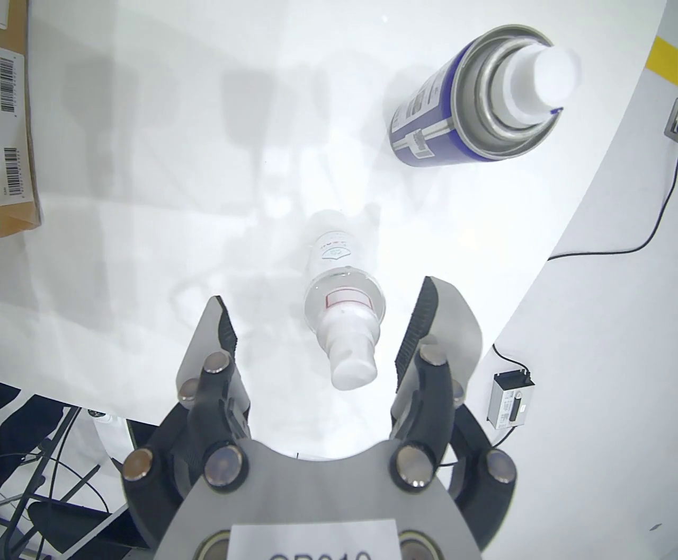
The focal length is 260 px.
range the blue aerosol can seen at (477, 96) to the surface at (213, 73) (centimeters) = 16.1
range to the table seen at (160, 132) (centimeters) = 17.0
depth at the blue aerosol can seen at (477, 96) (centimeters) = 8.2
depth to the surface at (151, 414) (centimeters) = 27.1
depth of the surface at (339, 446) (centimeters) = 29.1
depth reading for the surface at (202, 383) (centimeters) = 7.8
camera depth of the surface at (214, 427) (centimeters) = 6.7
